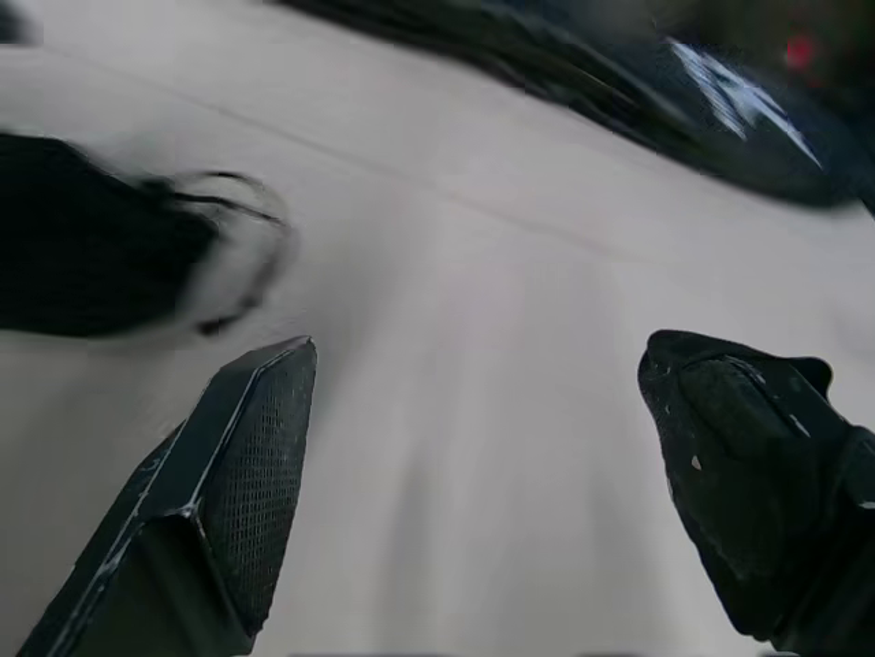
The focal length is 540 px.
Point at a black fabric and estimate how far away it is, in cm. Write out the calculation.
Location: (755, 441)
Edge pixels: (726, 342), (801, 602)
Apparent span = sqrt((801 - 726)^2 + (602 - 342)^2) = 271 px
Physical span: about 3.5 cm
Distance from the camera = focal length * physical span / apparent span = 540 * 3.5 / 271 = 7.0 cm
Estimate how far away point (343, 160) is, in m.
0.33
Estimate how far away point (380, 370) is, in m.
0.23
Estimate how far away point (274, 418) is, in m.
0.08
